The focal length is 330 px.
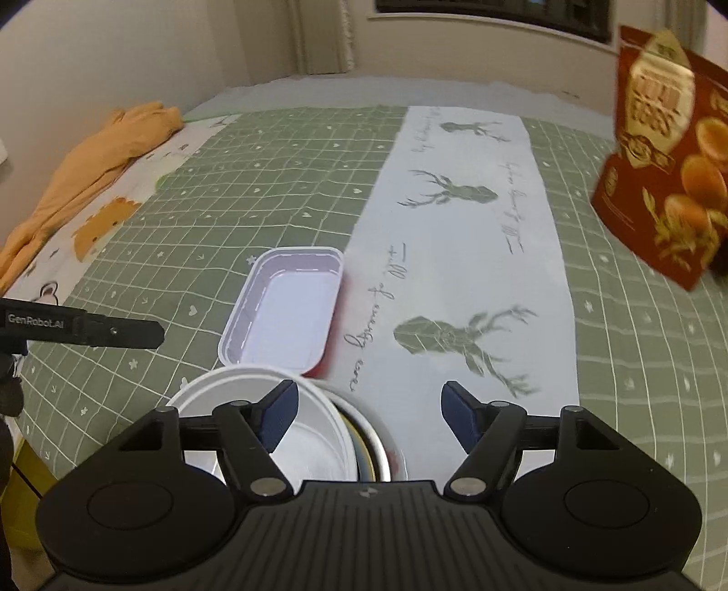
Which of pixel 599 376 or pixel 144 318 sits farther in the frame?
pixel 144 318

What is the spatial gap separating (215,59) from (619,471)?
188.2 centimetres

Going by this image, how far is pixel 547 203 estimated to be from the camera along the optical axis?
496mm

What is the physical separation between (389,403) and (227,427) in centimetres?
25.2

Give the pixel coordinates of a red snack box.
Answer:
(664,159)

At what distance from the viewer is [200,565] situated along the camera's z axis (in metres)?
0.033

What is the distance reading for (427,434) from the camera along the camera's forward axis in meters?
0.294

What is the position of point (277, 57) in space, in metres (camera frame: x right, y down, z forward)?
(-0.554, -1.519, 1.599)

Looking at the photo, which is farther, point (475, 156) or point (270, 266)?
point (475, 156)

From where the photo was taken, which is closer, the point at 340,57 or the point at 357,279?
the point at 357,279

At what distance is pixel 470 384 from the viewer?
32.0 centimetres

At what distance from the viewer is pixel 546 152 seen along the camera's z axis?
0.609 meters

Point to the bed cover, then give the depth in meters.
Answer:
[282,191], 0.571 meters

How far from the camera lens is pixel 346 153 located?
644 millimetres

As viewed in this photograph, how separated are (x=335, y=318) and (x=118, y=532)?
1.162ft

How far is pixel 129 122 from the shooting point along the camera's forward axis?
82.7 centimetres

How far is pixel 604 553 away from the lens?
0.106 ft

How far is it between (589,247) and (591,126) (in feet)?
2.063

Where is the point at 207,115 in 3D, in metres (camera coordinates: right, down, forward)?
(-0.585, -0.698, 0.995)
